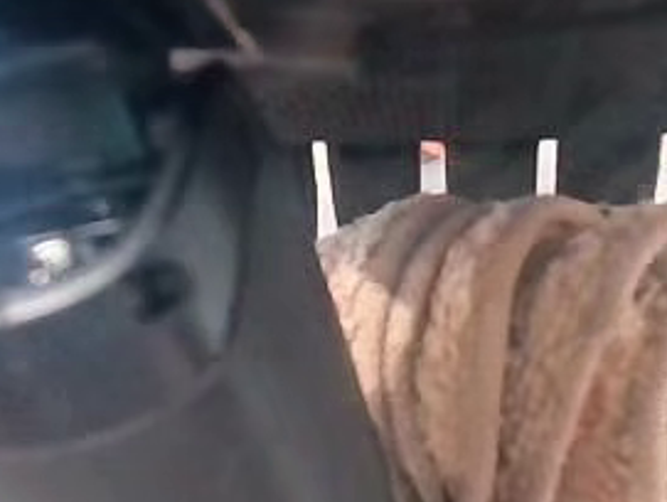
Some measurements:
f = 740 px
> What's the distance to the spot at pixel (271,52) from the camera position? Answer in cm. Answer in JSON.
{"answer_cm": 6.5}
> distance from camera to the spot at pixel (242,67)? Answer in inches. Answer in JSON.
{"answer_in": 2.6}
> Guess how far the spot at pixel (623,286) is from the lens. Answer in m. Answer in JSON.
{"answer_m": 0.070}
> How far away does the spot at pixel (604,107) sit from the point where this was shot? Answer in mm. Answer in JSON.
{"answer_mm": 73}
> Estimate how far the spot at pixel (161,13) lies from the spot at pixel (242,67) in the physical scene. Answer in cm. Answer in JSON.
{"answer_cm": 0.9}
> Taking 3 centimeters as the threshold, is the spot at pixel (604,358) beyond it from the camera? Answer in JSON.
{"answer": true}
